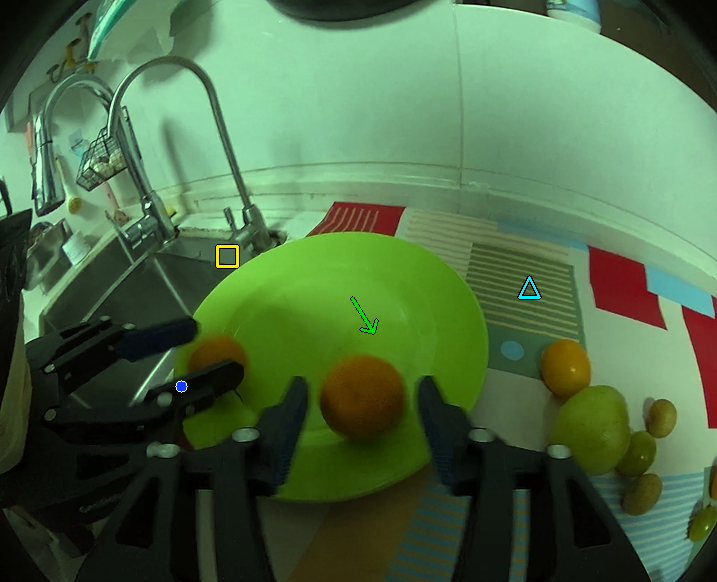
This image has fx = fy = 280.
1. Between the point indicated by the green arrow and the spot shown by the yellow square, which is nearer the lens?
The point indicated by the green arrow.
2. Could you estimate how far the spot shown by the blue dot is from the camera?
~9.9 centimeters.
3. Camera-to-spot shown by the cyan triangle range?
~20.4 centimeters.
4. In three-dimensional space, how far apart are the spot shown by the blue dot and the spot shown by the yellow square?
~27.5 centimeters.
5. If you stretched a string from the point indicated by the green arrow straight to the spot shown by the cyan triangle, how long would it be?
~13.9 centimeters.
